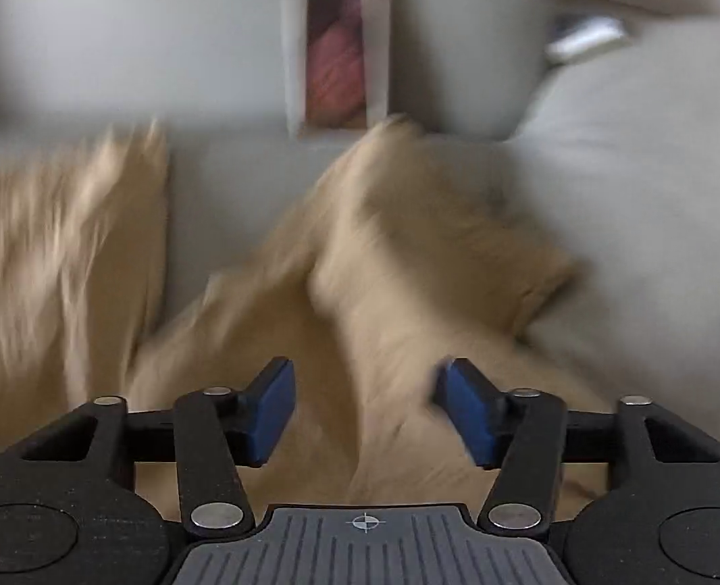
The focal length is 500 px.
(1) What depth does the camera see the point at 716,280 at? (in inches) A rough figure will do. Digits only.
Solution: 7
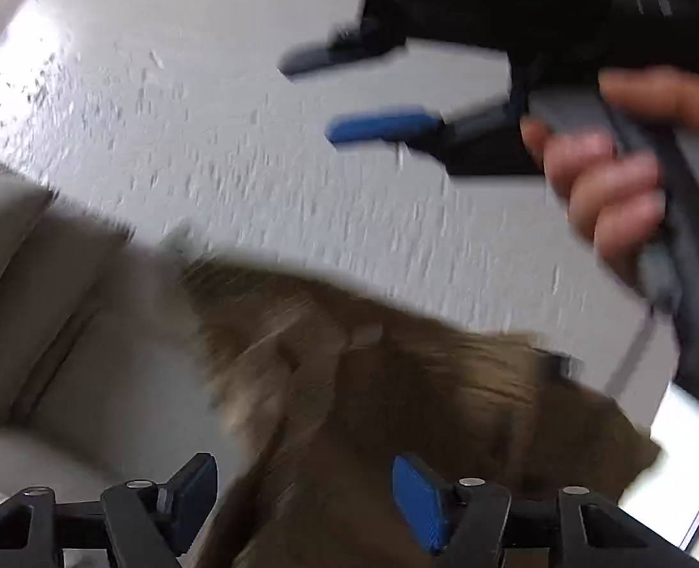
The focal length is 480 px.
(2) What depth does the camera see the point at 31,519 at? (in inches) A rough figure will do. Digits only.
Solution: 3
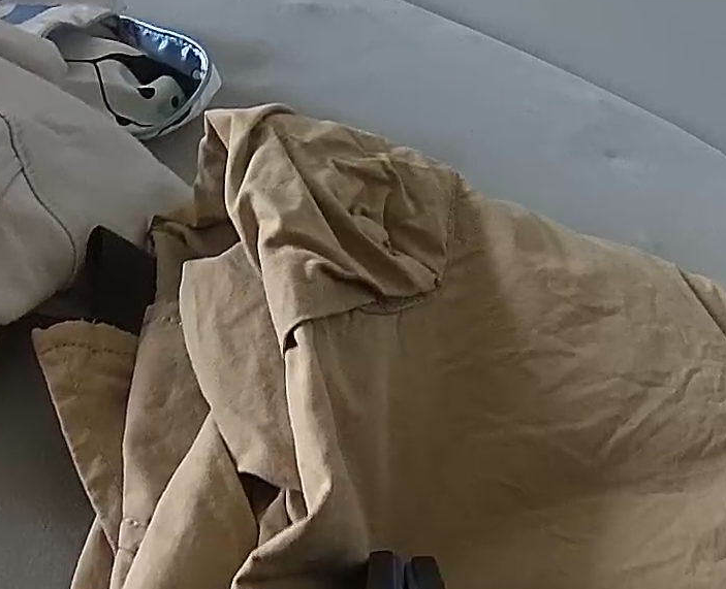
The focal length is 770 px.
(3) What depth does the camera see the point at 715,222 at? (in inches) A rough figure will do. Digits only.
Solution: 17
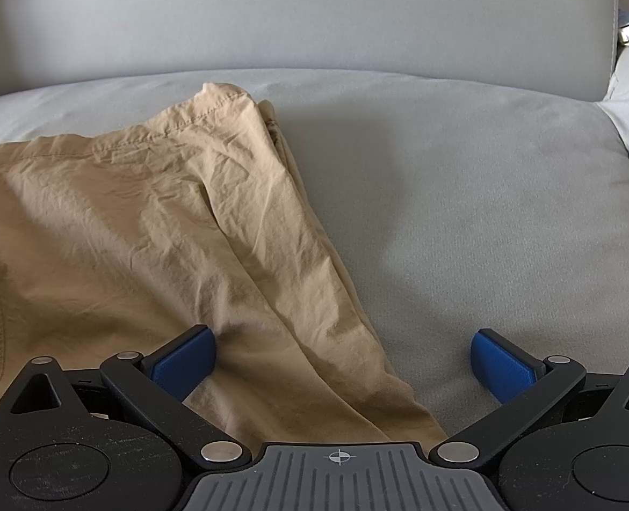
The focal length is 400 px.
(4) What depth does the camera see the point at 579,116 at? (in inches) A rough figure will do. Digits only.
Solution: 10
